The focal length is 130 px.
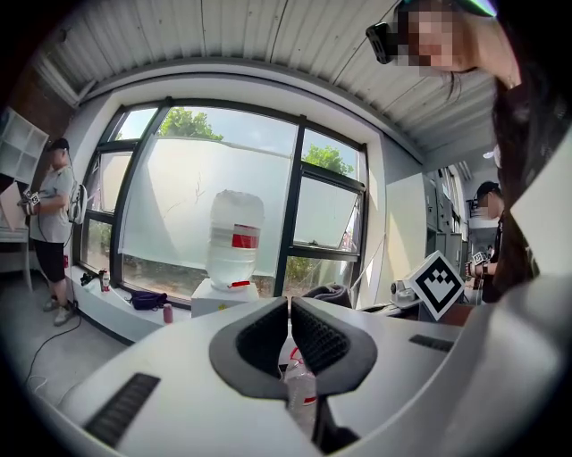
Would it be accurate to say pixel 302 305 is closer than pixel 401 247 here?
Yes

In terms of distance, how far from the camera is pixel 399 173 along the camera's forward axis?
1.371 m

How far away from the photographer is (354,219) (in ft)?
5.139

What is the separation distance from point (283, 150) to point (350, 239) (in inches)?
50.37

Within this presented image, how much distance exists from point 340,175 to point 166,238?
188.7 centimetres

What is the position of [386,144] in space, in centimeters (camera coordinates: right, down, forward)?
(126.4, -111.8, 134.6)

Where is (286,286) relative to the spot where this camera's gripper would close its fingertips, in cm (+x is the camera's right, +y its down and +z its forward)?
(-3.0, 52.6, 123.1)

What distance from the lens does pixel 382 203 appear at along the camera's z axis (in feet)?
4.163

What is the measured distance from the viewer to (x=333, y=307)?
8.7cm

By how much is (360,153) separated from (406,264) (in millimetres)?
1524

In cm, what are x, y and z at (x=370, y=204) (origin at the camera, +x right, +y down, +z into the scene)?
(96.5, -30.2, 144.1)

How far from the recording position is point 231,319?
69 mm

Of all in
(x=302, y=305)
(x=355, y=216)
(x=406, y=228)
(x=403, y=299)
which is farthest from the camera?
(x=355, y=216)

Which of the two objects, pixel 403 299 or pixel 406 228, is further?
pixel 406 228

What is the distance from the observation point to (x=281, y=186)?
129.2cm

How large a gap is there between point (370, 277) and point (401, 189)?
3.139ft

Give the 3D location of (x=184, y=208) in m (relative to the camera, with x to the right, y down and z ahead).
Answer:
(-0.952, -0.201, 1.053)

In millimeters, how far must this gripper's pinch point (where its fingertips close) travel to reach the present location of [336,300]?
95

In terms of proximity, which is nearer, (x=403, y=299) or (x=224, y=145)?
(x=403, y=299)

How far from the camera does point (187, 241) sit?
105.0 cm

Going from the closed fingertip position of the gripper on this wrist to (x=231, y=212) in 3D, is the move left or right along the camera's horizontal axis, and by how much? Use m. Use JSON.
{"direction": "left", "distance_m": 0.260}

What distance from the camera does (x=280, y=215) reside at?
4.172ft

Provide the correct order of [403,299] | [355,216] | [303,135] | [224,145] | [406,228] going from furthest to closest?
[355,216], [303,135], [224,145], [406,228], [403,299]

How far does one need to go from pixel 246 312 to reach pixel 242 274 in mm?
569

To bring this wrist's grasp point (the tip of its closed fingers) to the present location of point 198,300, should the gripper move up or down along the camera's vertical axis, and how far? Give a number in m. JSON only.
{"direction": "down", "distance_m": 0.239}

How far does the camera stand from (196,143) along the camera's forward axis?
3.591 feet

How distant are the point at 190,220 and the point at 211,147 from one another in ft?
2.481
